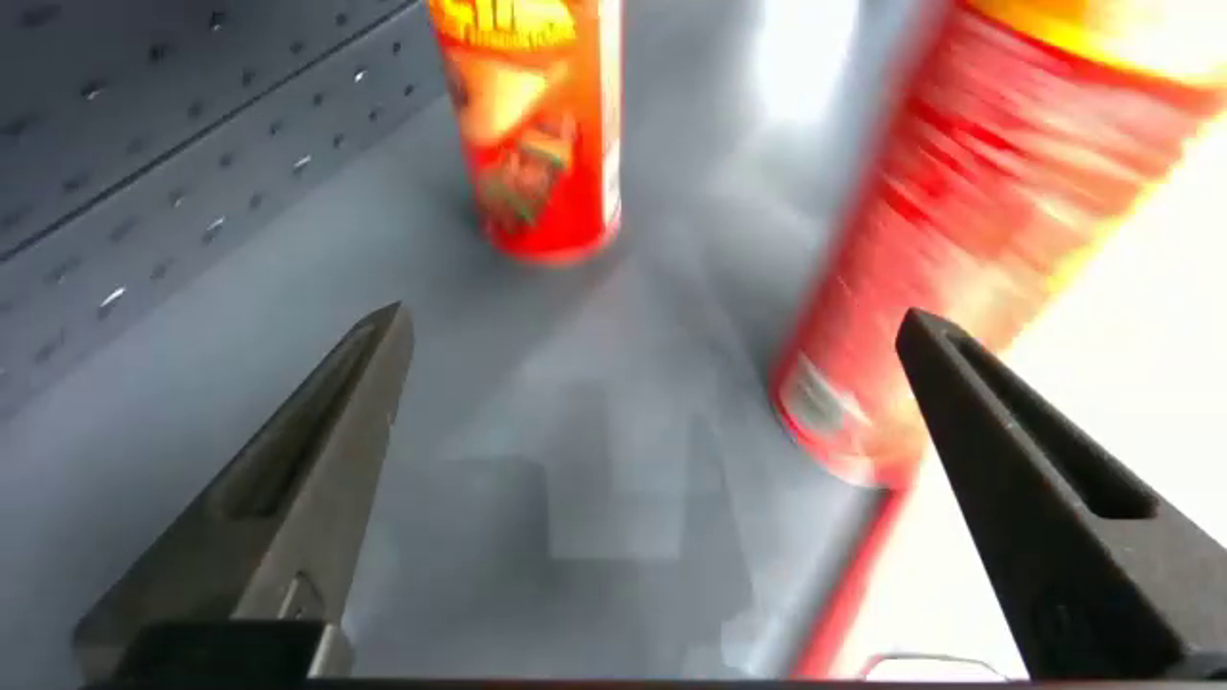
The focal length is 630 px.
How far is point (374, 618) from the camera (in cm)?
20.8
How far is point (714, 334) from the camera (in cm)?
26.0
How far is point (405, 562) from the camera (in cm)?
21.7
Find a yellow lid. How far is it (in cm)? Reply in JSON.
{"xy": [1157, 37], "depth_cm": 10.1}
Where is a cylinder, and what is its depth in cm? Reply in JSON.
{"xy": [1055, 108], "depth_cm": 11.4}
